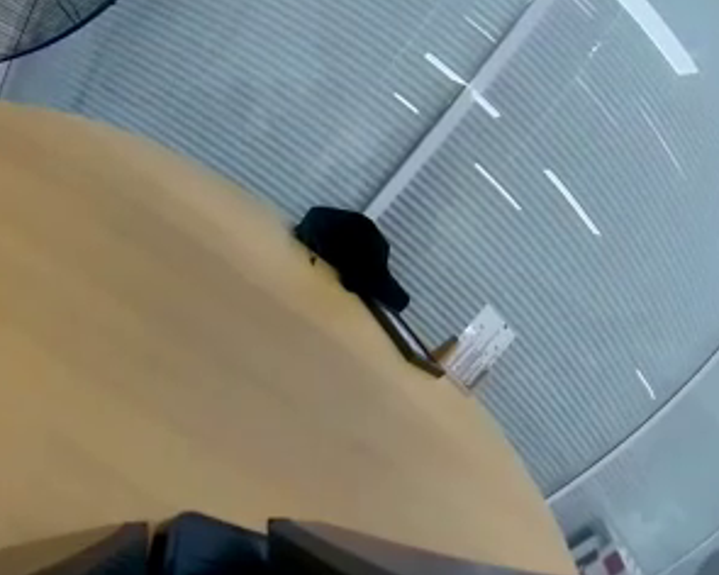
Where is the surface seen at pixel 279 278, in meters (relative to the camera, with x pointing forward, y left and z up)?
(0.396, 0.084, 0.010)

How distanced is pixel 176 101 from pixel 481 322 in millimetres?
802

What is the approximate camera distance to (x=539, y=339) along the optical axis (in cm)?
100.2

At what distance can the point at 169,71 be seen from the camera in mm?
747

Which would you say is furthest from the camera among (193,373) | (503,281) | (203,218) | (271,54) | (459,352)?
(503,281)

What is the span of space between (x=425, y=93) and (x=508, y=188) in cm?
27.4

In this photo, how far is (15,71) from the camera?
0.671m

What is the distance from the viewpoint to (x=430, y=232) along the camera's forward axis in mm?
905

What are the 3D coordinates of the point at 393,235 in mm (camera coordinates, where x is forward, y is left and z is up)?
(902, -80, 120)

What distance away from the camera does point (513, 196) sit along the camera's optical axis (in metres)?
0.897

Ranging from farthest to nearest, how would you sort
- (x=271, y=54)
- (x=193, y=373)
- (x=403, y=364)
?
(x=271, y=54) → (x=403, y=364) → (x=193, y=373)

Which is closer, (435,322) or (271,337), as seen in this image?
(271,337)

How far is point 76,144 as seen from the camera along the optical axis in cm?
29.9

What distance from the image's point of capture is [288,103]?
801 mm

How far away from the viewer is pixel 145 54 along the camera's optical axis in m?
0.726

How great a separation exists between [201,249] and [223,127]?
2.032ft

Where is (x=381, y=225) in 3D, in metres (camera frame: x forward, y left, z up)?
(0.892, -0.052, 0.142)

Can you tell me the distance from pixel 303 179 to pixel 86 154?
0.580 metres

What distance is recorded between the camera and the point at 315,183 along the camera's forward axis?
0.855m

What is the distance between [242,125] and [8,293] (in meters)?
0.796

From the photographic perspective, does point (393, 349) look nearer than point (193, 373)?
No

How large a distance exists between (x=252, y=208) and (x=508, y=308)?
0.686m

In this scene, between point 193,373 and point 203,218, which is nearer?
point 193,373
